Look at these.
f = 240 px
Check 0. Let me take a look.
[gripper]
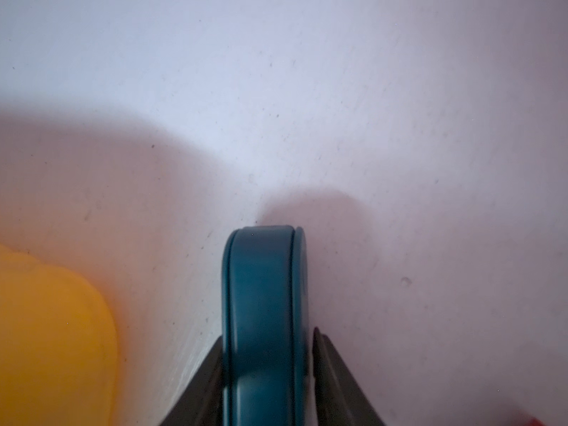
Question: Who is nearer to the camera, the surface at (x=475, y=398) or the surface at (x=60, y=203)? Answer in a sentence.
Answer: Of the surface at (x=475, y=398) and the surface at (x=60, y=203), the one in front from the camera's view is the surface at (x=475, y=398).

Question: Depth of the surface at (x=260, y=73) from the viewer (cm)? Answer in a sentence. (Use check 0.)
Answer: The scene depth at the surface at (x=260, y=73) is 11.4 cm.

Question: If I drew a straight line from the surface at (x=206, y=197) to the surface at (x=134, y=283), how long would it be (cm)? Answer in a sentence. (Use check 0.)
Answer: The segment joining the surface at (x=206, y=197) and the surface at (x=134, y=283) has a length of 5.6 cm.

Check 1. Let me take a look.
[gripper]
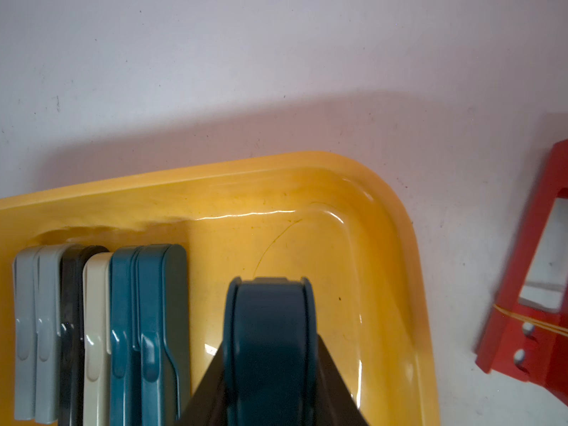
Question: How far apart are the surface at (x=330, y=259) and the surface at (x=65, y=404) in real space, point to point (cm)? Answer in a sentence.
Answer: The vector from the surface at (x=330, y=259) to the surface at (x=65, y=404) has a length of 24.9 cm.

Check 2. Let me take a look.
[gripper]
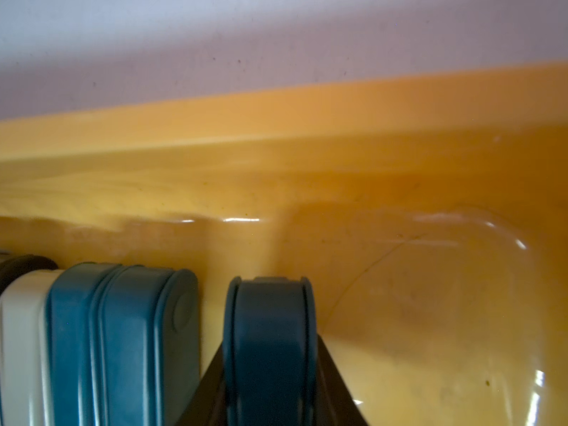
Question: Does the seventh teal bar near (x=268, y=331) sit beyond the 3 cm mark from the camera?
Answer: yes

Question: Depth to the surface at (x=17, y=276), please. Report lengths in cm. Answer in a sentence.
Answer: In camera coordinates, the surface at (x=17, y=276) has a depth of 10.8 cm.

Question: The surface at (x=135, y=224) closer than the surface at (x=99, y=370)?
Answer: no

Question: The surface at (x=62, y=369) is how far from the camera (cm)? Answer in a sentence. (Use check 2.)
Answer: The camera sees the surface at (x=62, y=369) at a depth of 9.5 cm.

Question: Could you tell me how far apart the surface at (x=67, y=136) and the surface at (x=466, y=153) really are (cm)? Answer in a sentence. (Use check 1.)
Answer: A straight line from the surface at (x=67, y=136) to the surface at (x=466, y=153) would be 36.0 cm long.

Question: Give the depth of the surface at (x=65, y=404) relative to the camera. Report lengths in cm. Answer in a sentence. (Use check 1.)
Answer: The camera's distance to the surface at (x=65, y=404) comes out to 19.5 cm.

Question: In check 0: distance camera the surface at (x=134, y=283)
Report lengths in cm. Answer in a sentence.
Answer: The surface at (x=134, y=283) has a depth from the camera of 11.7 cm.

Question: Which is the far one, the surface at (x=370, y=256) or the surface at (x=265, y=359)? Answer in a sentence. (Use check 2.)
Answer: Of the surface at (x=370, y=256) and the surface at (x=265, y=359), the one with the larger depth is the surface at (x=370, y=256).

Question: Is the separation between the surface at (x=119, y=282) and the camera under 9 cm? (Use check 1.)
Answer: no

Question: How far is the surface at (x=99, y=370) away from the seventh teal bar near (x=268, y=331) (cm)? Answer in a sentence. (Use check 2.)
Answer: As the crow flies, the surface at (x=99, y=370) to the seventh teal bar near (x=268, y=331) is 7.5 cm.

